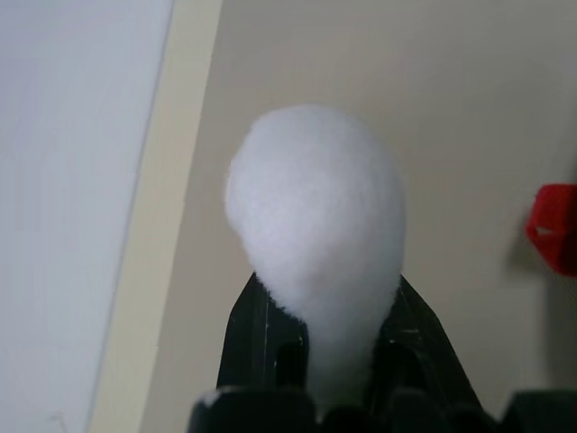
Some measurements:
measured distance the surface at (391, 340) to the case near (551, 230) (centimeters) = 7
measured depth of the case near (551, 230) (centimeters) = 10
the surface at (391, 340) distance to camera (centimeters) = 6
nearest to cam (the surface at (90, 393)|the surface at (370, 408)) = surface at (370, 408)
